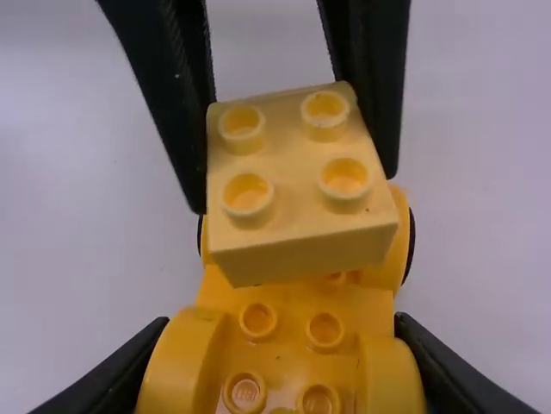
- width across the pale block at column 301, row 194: 1.3 inches
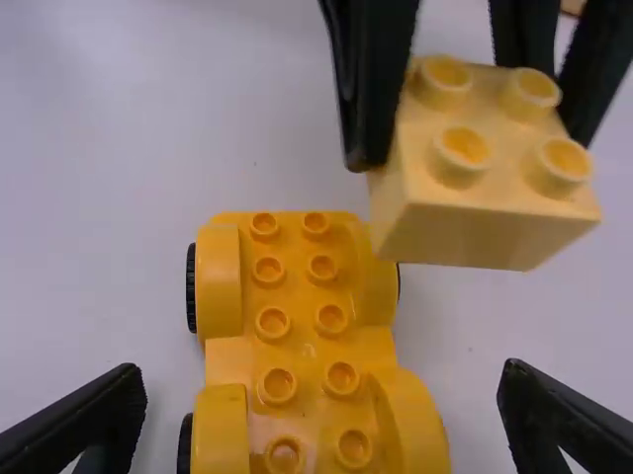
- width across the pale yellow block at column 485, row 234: 1.2 inches
